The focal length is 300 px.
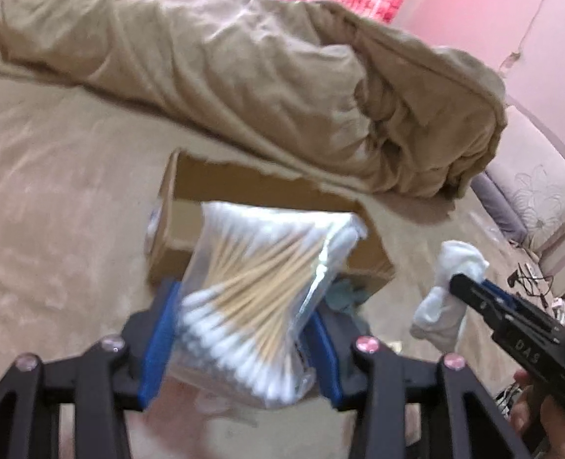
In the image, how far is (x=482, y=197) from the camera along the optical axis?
46.56 inches

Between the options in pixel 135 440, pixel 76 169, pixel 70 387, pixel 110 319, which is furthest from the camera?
pixel 76 169

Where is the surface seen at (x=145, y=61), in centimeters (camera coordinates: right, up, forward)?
(-20.2, 25.7, 37.5)

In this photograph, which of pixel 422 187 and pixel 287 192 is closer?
pixel 287 192

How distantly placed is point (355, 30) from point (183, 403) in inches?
25.83

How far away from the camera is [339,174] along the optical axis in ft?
1.845

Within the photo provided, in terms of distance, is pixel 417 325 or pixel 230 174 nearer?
pixel 417 325

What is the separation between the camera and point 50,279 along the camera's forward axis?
0.202 m

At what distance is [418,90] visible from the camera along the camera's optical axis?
457mm

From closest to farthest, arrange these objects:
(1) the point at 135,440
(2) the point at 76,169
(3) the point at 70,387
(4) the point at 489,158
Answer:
(3) the point at 70,387 < (1) the point at 135,440 < (2) the point at 76,169 < (4) the point at 489,158

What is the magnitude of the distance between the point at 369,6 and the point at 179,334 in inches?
124.36

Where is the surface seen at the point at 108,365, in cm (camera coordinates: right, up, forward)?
(-4.2, -3.5, 6.1)

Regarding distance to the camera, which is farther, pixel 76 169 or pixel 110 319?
pixel 76 169

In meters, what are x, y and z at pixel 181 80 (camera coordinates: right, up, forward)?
(-0.149, 0.228, 0.401)

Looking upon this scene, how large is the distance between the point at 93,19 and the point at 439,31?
109.81 inches

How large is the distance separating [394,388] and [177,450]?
209 mm

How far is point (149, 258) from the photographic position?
257 millimetres

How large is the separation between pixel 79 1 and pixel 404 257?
0.716m

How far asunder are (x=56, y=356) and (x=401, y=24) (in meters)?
3.472

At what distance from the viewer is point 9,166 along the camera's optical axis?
234 mm

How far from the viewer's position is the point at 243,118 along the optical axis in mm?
451

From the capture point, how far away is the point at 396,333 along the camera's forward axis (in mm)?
374

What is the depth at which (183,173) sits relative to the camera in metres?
0.304
